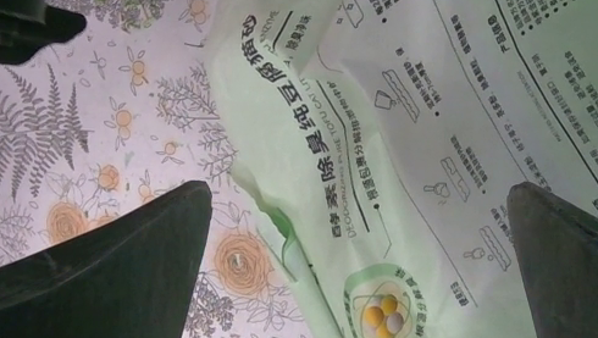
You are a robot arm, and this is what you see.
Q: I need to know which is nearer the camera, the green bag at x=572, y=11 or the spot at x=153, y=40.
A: the green bag at x=572, y=11
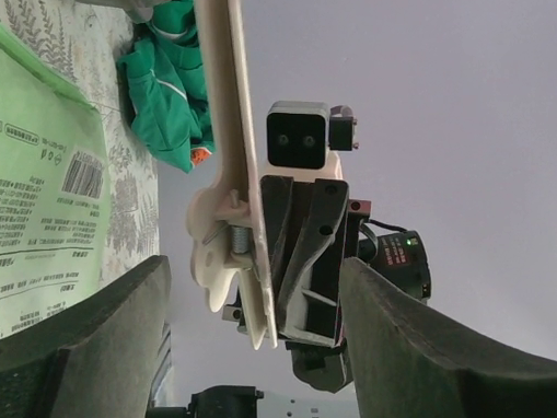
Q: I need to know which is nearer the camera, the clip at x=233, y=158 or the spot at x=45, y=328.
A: the spot at x=45, y=328
